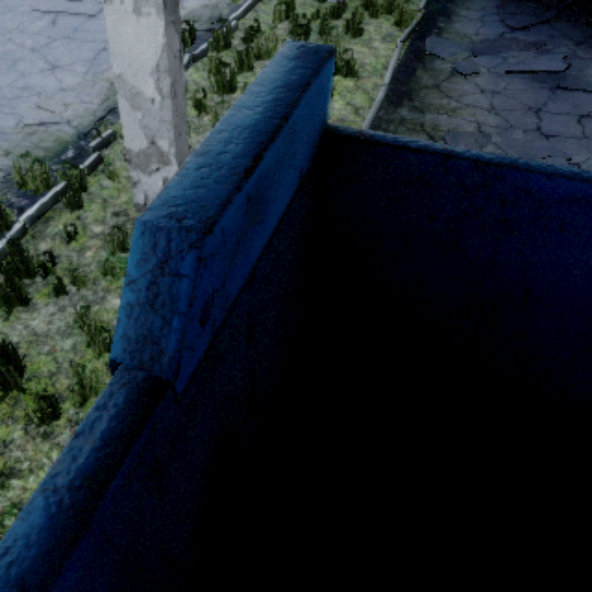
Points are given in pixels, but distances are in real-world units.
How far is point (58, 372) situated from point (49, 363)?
144mm

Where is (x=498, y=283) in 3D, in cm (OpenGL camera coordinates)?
(76, 5, -246)

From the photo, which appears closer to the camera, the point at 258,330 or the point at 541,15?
the point at 258,330

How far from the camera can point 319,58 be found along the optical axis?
6.55ft

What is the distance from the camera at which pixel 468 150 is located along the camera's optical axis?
218cm

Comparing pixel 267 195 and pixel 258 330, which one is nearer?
pixel 267 195

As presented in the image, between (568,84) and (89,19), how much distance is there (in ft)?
26.4

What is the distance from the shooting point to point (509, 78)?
9.13 m

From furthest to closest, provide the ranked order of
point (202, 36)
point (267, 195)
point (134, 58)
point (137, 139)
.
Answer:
point (202, 36)
point (137, 139)
point (134, 58)
point (267, 195)

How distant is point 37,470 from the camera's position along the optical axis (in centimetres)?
431

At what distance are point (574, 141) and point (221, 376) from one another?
7.51m

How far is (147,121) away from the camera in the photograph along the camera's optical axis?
558 centimetres

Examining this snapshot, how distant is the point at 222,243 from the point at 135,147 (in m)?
4.84

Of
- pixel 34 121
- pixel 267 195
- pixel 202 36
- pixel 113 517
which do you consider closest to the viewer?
pixel 113 517

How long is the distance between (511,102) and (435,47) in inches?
72.8

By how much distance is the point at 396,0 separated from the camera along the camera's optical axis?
434 inches

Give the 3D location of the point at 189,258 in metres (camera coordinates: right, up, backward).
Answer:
(-0.25, 0.09, -1.35)

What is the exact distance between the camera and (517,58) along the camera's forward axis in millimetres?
9630

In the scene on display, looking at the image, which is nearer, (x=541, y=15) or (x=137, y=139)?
(x=137, y=139)

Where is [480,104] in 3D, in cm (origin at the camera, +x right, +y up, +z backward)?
(246, 266, -856)

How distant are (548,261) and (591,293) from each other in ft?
0.65

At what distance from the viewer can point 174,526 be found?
1.64 metres

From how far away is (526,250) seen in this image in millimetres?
2321
